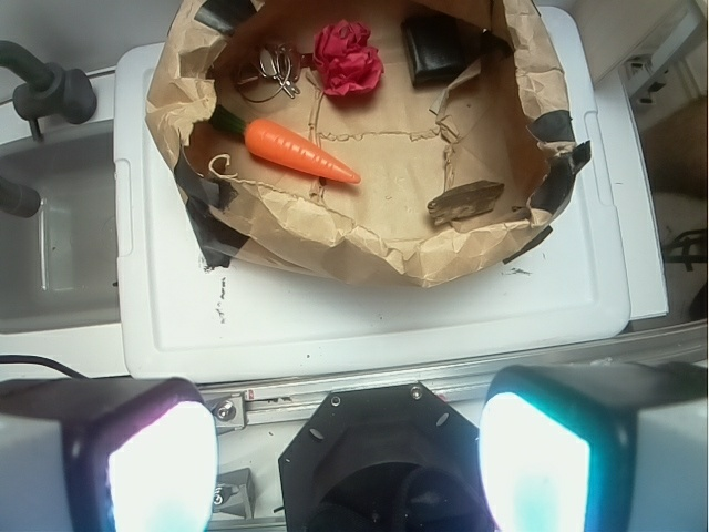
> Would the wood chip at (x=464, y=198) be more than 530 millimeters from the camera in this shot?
nope
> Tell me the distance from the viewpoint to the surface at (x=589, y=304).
278 millimeters
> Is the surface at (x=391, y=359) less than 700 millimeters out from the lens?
yep
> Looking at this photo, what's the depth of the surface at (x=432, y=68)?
287 millimeters
